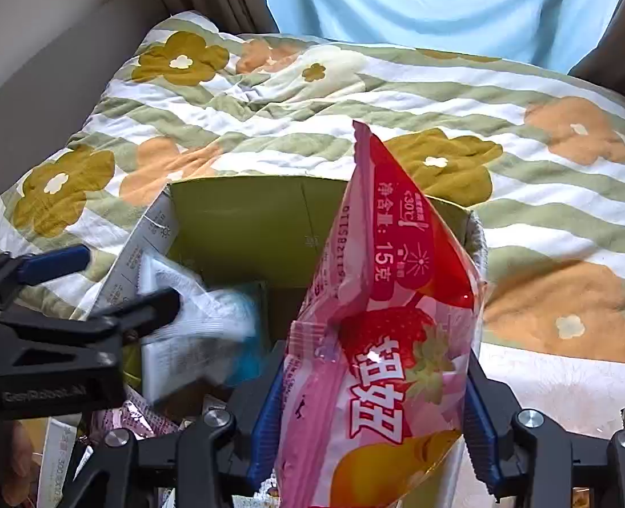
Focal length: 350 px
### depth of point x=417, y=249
0.094 m

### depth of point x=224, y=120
0.825 m

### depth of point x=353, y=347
0.088 m

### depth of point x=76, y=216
0.651 m

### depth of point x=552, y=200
0.532 m

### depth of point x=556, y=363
0.241 m

